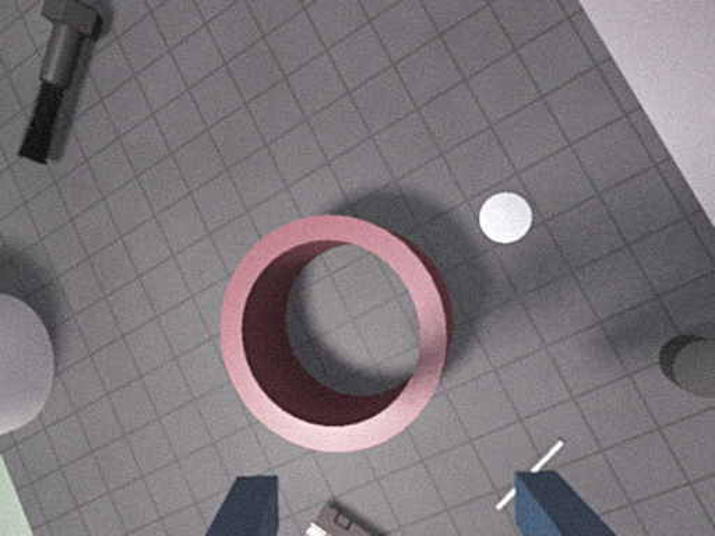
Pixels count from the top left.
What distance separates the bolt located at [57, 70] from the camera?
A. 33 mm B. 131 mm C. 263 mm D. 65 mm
C
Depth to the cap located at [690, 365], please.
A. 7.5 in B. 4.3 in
A
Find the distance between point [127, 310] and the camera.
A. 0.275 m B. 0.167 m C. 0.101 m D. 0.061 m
A
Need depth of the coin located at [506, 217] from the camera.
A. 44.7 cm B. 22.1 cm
B
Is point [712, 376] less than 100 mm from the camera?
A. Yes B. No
B
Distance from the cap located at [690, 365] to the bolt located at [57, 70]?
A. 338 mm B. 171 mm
A
